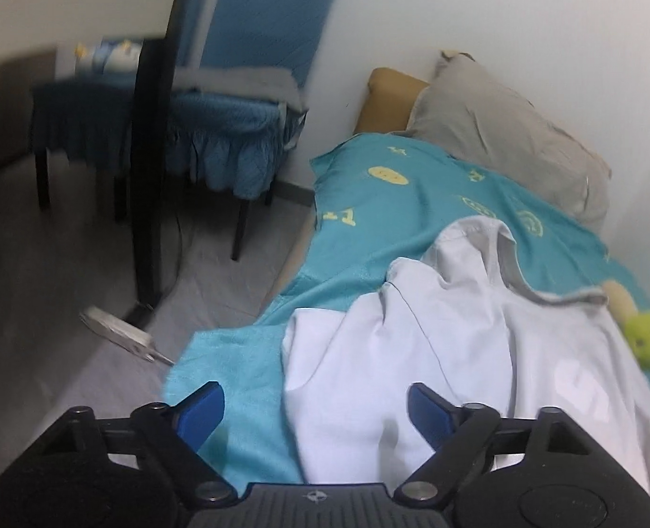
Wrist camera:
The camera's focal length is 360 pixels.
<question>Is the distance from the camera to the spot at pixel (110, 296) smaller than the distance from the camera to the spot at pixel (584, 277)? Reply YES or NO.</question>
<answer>NO.</answer>
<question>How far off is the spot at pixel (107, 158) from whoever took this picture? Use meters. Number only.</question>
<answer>0.794</answer>
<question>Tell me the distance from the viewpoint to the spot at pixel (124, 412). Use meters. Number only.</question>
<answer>0.520</answer>
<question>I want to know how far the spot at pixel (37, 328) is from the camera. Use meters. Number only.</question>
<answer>0.567</answer>
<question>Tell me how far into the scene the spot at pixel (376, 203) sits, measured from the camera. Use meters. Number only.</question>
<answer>0.422</answer>
